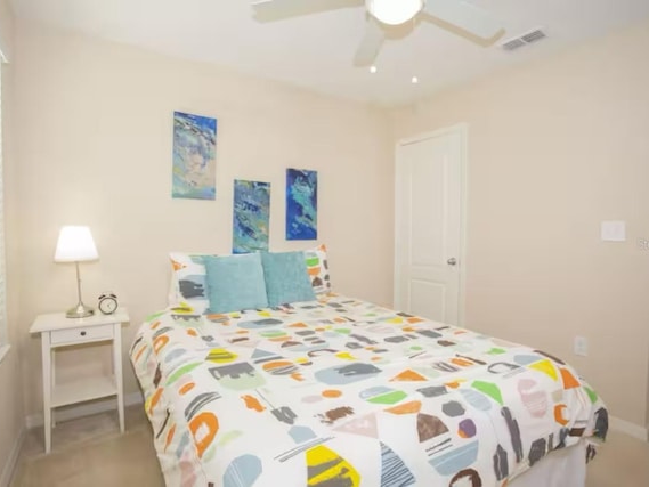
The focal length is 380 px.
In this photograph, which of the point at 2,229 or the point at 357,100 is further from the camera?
the point at 357,100

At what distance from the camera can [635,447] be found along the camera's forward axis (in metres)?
2.09

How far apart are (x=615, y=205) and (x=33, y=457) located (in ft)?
11.6

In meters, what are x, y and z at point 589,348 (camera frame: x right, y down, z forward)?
(1.69, 0.67, 2.41)

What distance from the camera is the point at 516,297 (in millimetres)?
2807

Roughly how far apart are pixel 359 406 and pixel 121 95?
2477mm

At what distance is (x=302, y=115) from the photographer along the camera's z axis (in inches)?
129

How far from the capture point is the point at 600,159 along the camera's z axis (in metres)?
2.35

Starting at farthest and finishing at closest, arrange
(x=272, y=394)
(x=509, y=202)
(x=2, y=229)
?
(x=509, y=202) → (x=2, y=229) → (x=272, y=394)

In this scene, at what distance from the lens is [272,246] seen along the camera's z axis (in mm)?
3131

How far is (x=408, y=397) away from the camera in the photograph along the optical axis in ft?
3.90

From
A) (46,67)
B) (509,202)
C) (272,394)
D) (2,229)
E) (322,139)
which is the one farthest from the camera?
(322,139)

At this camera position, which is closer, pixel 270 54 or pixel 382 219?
pixel 270 54

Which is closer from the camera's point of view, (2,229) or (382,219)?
(2,229)

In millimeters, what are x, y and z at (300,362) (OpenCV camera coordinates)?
(-95, 474, 1527)

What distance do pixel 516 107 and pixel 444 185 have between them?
80 centimetres

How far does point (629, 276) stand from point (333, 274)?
2.13 metres

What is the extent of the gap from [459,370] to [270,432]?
0.77 metres

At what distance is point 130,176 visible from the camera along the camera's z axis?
8.41ft

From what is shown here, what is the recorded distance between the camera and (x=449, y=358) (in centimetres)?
154

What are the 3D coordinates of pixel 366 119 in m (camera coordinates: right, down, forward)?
(0.41, -1.19, 3.65)

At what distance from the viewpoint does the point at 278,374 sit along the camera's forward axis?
1385mm

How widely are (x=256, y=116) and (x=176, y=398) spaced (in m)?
2.30
